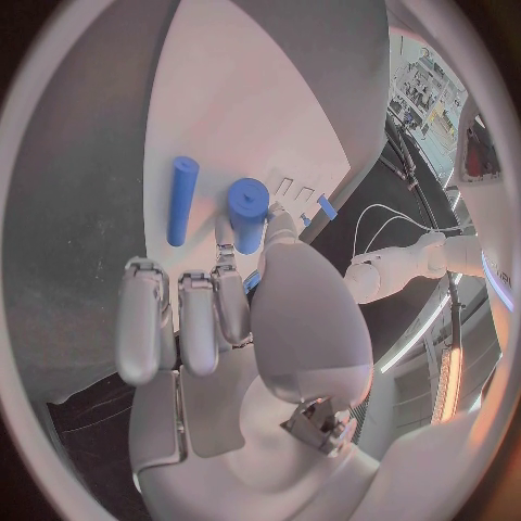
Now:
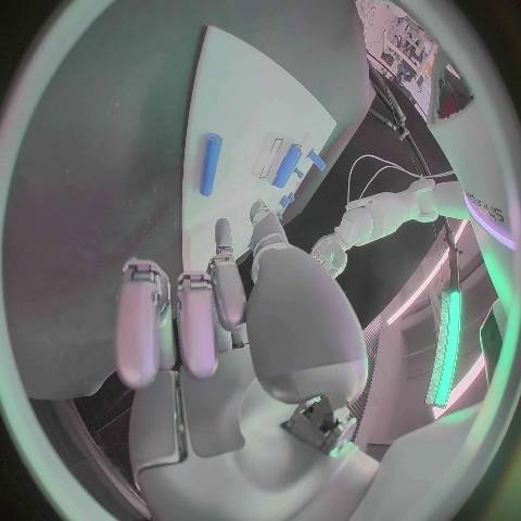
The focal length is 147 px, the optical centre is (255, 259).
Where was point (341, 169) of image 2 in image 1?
[348, 218]
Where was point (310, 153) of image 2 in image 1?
[321, 198]
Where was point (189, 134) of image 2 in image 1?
[146, 154]
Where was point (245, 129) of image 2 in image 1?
[241, 158]
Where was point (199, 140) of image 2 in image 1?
[164, 167]
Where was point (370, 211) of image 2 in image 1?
[377, 267]
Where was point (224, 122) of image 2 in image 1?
[206, 141]
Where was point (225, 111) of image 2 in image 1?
[208, 124]
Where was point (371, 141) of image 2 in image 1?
[380, 189]
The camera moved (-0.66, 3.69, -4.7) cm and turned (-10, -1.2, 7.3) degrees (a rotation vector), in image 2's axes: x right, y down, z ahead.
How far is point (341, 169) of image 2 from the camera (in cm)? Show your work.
Same point in image 1: (348, 218)
Lens distortion: too large to triangulate
Depth: about 66.9 cm
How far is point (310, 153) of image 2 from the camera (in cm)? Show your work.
Same point in image 1: (321, 198)
Lens distortion: too large to triangulate
Depth: about 28.2 cm
